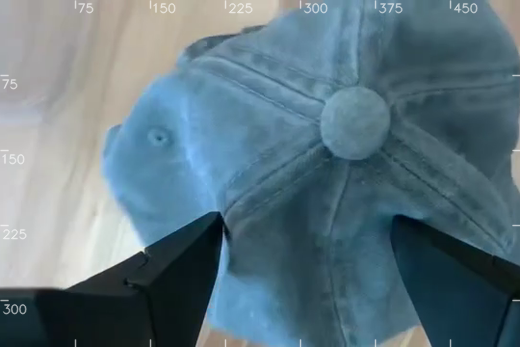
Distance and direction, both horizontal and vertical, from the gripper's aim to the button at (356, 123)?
Right: 11 mm, up: 38 mm.

